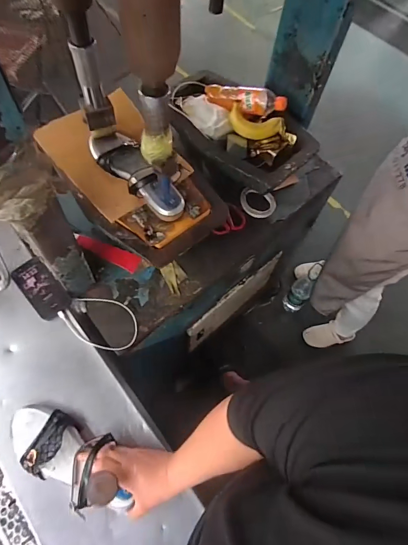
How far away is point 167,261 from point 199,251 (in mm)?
213

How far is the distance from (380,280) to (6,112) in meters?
1.051

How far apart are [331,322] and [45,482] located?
1318 millimetres

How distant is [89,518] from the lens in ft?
1.850

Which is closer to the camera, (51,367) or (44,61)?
(51,367)

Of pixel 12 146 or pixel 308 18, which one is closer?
pixel 12 146

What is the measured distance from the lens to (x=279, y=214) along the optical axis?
973 mm

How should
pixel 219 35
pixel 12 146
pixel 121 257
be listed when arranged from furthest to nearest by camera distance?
pixel 219 35
pixel 121 257
pixel 12 146

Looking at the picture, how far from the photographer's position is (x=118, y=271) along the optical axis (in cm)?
85.6

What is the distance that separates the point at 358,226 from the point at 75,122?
831 mm

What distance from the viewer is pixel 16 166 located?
0.438 metres

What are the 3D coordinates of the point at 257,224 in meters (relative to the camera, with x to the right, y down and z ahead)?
(0.146, -0.133, 0.934)

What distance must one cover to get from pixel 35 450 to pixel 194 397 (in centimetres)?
95.0

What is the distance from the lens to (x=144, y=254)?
694 mm

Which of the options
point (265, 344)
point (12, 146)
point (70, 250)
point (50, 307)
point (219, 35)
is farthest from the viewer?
point (219, 35)

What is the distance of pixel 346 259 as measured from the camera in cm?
113.2

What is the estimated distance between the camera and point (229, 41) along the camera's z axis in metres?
2.008

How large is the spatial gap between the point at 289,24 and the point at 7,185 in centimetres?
79.2

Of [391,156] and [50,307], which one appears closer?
[50,307]

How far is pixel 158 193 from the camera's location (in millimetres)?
677

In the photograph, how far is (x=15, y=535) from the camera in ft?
1.927

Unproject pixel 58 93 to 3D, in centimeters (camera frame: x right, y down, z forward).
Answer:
(-80.0, -98.8, 187.0)

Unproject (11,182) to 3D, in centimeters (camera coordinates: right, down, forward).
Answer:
(-25.5, -12.0, 45.1)
